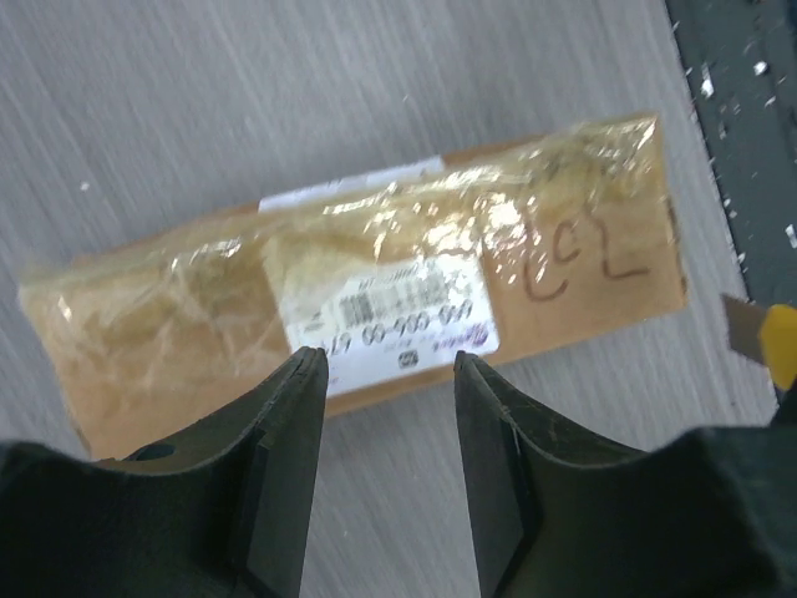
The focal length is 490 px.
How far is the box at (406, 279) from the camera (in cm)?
17.5
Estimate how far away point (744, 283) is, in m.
0.26
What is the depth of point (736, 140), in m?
0.25
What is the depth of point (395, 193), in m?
0.17
